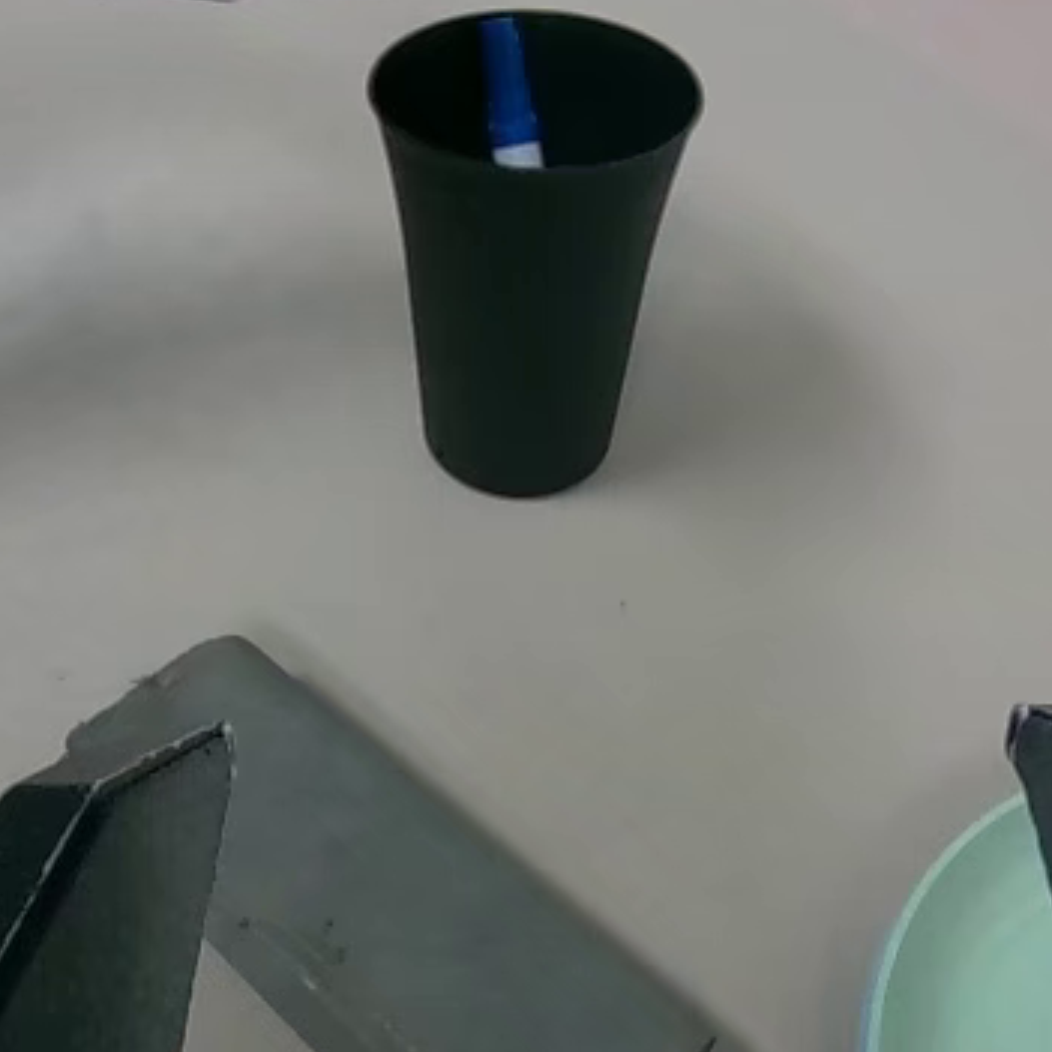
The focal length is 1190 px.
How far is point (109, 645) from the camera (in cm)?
31.2
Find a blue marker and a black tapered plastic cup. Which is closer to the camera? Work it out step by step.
Blue marker: pixel (511, 106), depth ≈ 31.0 cm
Black tapered plastic cup: pixel (543, 433), depth ≈ 34.2 cm
Depths: 31.0 < 34.2
Answer: blue marker
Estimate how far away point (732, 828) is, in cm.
28.6
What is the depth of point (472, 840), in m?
0.261
